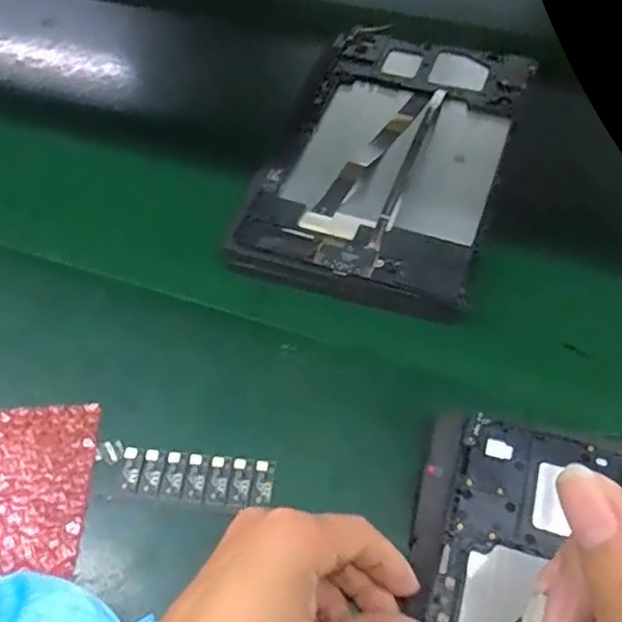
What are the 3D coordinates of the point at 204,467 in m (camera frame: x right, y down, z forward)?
(-0.057, 0.083, 0.341)

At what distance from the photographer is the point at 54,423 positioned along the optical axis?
1.170ft

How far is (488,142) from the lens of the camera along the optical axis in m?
0.445

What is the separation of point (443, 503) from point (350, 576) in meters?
0.057

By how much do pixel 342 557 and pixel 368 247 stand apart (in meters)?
0.197

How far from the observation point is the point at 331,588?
28.1cm

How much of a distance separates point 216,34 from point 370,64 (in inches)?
8.68

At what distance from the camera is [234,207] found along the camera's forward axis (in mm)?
434

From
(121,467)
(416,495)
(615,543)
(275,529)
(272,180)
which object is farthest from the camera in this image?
(272,180)

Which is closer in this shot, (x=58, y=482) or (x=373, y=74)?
(x=58, y=482)

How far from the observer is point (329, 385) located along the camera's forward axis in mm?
358

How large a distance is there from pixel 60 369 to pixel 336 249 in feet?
0.601

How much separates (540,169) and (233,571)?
343 mm

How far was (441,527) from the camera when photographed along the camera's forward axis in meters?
0.299

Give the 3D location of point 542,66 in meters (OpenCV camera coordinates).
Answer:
(0.177, -0.187, 0.490)

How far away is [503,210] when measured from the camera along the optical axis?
0.413m

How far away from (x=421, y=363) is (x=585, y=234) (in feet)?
0.548

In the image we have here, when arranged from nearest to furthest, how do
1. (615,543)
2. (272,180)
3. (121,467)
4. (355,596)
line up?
(615,543) → (355,596) → (121,467) → (272,180)

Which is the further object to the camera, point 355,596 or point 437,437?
point 437,437

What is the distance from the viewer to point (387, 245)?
1.288 feet

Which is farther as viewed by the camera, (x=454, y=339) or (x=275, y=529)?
(x=454, y=339)

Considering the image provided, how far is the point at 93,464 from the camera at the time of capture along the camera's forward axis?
345 millimetres

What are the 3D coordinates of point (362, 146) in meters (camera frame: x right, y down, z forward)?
(0.036, -0.115, 0.447)
